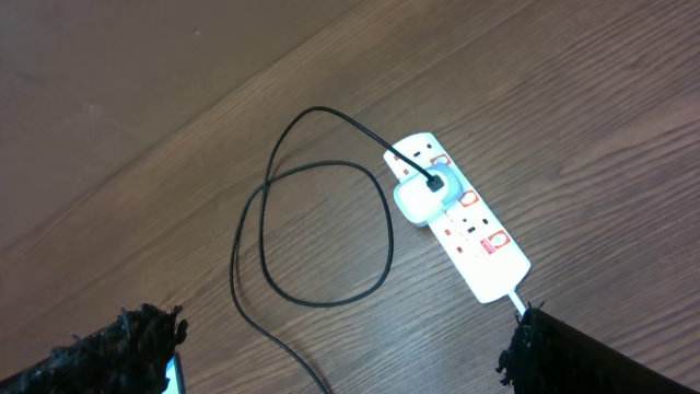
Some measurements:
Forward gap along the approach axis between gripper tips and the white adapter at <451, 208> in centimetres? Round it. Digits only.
28
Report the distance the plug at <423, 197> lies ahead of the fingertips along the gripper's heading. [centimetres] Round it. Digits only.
27
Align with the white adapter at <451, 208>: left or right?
right
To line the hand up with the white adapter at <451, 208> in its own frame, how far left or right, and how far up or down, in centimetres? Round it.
right 11, down 10
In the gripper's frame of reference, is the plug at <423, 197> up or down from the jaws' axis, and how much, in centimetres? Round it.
down 9
